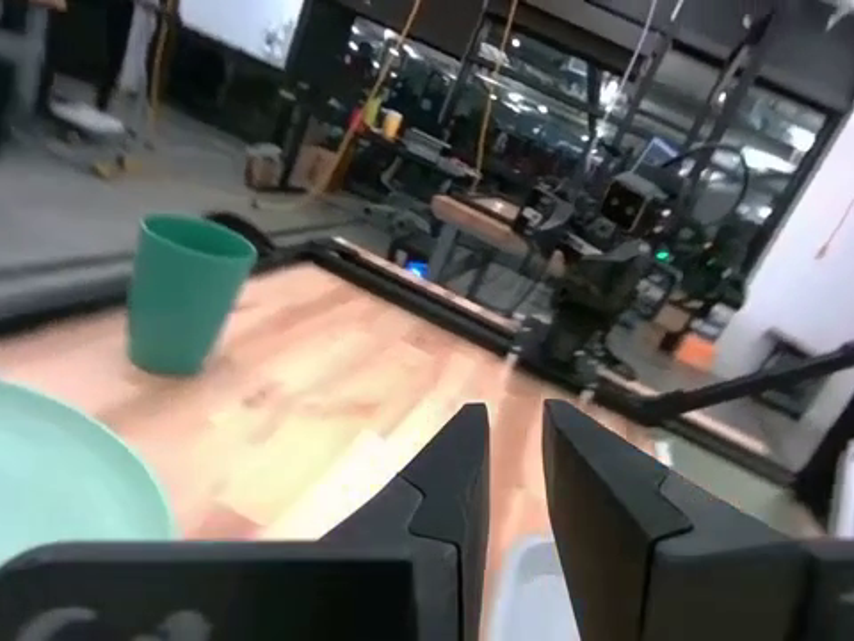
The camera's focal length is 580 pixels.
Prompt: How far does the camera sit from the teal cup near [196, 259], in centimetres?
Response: 38.4 centimetres

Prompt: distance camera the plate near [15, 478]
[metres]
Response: 0.280 metres

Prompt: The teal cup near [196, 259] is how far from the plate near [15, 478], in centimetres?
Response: 16.4 centimetres

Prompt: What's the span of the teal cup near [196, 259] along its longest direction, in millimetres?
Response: 121 millimetres

